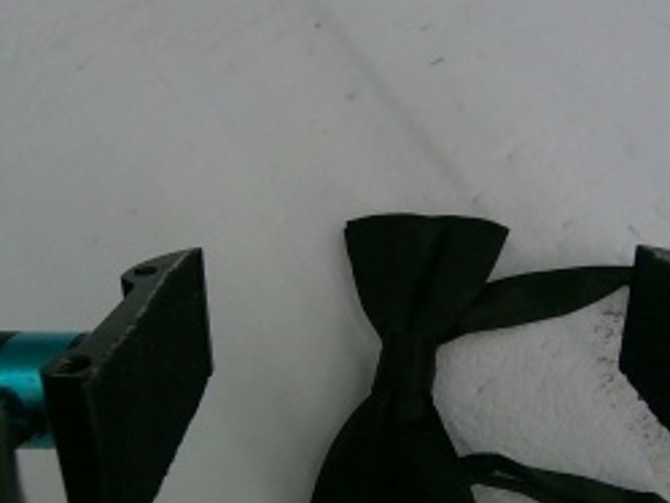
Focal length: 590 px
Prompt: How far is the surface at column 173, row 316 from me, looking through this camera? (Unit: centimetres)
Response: 9.1 centimetres

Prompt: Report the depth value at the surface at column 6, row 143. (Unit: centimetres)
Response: 19.7 centimetres

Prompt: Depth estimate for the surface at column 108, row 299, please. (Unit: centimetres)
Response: 17.7 centimetres

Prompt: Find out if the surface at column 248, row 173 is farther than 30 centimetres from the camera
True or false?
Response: False

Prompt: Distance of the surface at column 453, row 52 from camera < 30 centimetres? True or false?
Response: True

